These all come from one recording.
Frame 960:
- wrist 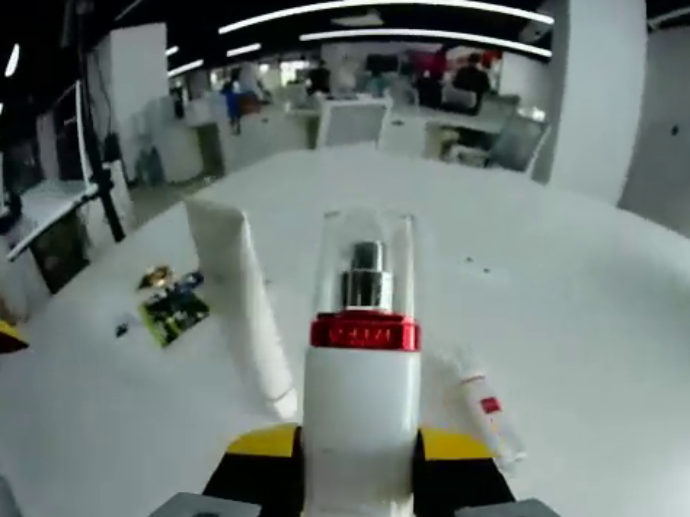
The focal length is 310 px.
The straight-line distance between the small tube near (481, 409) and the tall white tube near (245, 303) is 19.3 centimeters.
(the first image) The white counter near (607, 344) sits 27.1 centimeters from the camera.
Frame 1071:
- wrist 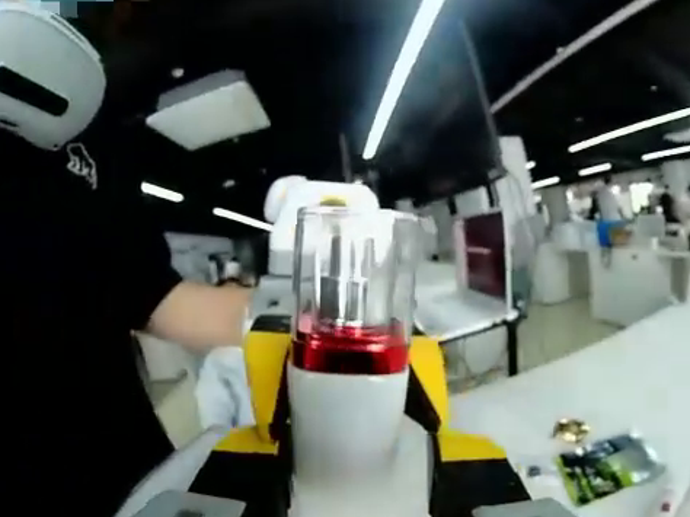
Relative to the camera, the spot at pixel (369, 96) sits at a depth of 299.7 centimeters.
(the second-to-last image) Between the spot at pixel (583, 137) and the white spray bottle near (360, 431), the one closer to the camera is the white spray bottle near (360, 431).
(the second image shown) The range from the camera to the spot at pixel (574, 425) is 34.5 centimeters.
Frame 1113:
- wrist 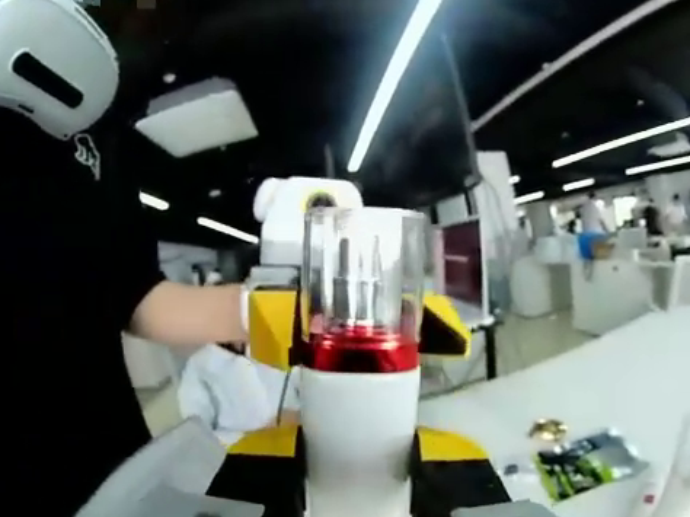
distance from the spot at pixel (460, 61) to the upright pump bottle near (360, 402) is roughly 327.5 centimeters
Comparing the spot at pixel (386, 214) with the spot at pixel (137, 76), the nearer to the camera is the spot at pixel (386, 214).
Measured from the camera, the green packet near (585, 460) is 25.3 centimeters away.
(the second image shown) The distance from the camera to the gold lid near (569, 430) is 34.0 centimeters.
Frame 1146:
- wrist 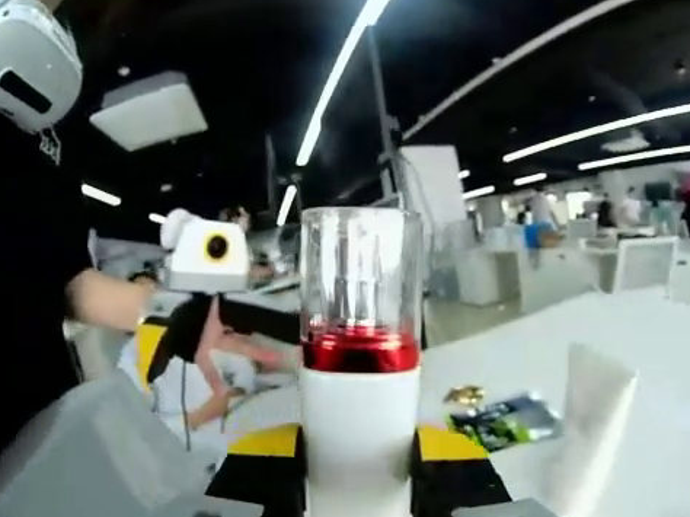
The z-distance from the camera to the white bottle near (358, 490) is 7.9 centimeters.
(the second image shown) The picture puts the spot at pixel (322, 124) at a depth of 348.2 centimeters.
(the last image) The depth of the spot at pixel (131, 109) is 197.1 centimeters.
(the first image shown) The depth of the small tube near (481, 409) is 20.6 centimeters.
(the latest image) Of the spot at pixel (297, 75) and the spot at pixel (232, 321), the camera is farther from the spot at pixel (297, 75).
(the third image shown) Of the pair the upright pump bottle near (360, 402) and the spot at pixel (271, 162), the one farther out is the spot at pixel (271, 162).
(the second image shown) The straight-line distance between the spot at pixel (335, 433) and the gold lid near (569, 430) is 49.7 centimeters.
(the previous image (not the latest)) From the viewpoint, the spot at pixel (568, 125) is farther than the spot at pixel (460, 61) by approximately 94.3 centimeters.
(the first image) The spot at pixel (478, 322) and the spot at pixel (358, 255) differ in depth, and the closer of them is the spot at pixel (358, 255).
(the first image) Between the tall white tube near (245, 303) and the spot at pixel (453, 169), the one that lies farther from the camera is the spot at pixel (453, 169).
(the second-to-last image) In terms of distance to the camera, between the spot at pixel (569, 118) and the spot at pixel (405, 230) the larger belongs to the spot at pixel (569, 118).
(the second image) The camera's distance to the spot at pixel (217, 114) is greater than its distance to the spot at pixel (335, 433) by 235.3 centimeters.
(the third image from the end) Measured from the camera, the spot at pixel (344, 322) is 8.7 centimeters away.
